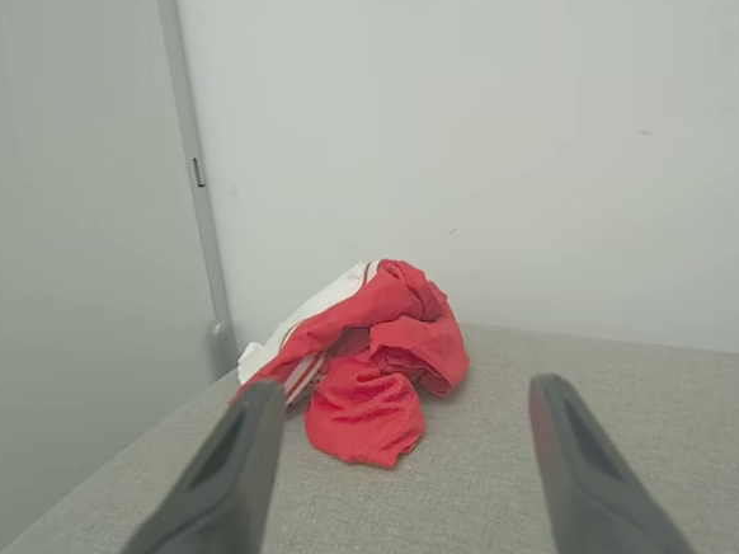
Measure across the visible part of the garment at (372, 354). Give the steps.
True size ≈ 13.6 cm
Edges: (305, 422), (438, 289)
Size in pixels = √((438 - 305)² + (422 - 289)²) = 188 px
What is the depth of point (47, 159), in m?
0.595
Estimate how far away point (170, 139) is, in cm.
74.1
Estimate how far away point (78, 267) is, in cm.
64.6
